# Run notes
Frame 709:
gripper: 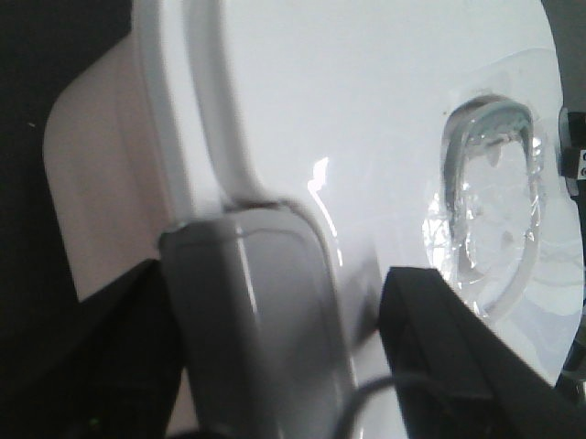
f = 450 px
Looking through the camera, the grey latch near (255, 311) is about 9.5 cm away.
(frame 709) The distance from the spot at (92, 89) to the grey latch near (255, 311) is 10.0 cm.
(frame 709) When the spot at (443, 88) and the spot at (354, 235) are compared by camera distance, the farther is the spot at (443, 88).
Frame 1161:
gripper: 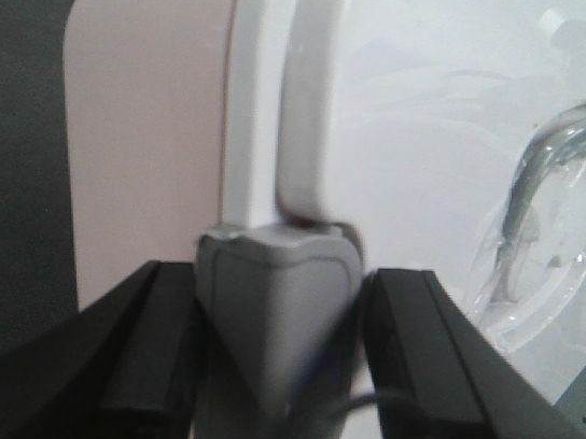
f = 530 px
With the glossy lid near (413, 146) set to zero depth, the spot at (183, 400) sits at -2.6 cm.
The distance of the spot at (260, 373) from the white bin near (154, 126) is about 5.3 cm.
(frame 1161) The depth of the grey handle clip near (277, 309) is 9.4 cm.
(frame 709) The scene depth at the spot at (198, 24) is 9.6 cm.
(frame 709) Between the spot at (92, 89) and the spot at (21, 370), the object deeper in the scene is the spot at (92, 89).
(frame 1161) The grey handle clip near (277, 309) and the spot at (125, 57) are 6.1 cm apart.
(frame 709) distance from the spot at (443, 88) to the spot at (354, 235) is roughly 8.3 cm
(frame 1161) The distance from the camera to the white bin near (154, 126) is 10.7 cm.
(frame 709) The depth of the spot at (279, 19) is 10.8 cm.
